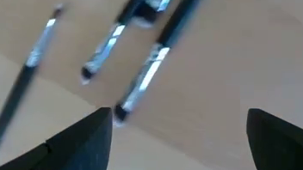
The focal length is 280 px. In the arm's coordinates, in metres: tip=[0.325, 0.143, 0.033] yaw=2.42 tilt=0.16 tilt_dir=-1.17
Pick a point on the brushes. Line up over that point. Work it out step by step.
Brushes: at (153, 2)
Spot straight below the gripper: (188, 83)
Gap right in the picture ≈ -0.018 m
Gap up in the picture ≈ 0.044 m
Picture right, in the arm's axes = (cos(yaw), sin(yaw)) = (cos(2.42), sin(2.42)) = (-0.751, 0.661)
Picture up, in the arm's axes = (-sin(yaw), cos(yaw)) = (-0.661, -0.751)
Move = gap right × picture right + gap up × picture up = -0.018 × (-0.751, 0.661) + 0.044 × (-0.661, -0.751) = (-0.016, -0.045) m
Goal = tip + move = (0.325, 0.143) + (-0.016, -0.045) = (0.309, 0.098) m
Length of the move = √((-0.016)² + (-0.045)²) = 0.048 m
Lined up before the move (within 0.02 m)? 0.048 ≥ 0.02, so no
